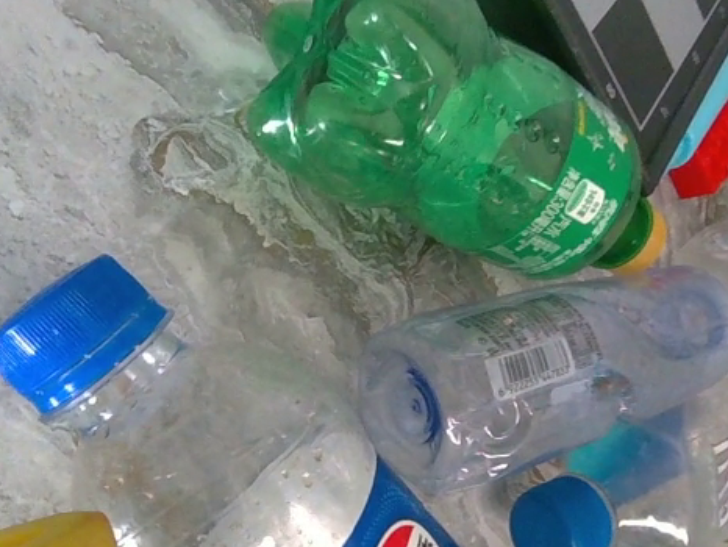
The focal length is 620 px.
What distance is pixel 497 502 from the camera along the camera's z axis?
222mm

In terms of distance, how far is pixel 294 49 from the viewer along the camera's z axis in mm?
154

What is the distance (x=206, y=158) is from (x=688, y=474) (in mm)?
188

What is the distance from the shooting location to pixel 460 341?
0.157 metres

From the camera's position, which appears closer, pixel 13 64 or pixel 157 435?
pixel 157 435

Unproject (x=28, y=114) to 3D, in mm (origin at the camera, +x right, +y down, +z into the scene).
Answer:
(-76, -36, 148)

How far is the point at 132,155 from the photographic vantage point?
160mm

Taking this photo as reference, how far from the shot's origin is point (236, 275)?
173mm

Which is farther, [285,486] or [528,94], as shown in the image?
[528,94]

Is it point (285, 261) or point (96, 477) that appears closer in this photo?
point (96, 477)

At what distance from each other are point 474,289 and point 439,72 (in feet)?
0.332

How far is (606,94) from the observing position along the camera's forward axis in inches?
8.28

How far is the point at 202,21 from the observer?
17.4 cm

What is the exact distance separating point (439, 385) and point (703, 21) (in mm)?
213

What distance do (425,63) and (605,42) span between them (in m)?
0.109

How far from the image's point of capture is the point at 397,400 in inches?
6.53

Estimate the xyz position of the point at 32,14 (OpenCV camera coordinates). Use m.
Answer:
(-0.076, -0.059, 0.151)

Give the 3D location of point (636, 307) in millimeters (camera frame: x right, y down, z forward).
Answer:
(92, 11, 199)

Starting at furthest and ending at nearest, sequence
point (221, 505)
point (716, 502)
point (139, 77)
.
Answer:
point (716, 502) > point (139, 77) > point (221, 505)

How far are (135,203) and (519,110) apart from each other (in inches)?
3.90

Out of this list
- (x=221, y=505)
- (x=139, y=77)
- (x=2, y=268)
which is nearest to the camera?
(x=221, y=505)

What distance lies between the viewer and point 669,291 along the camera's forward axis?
0.708 ft
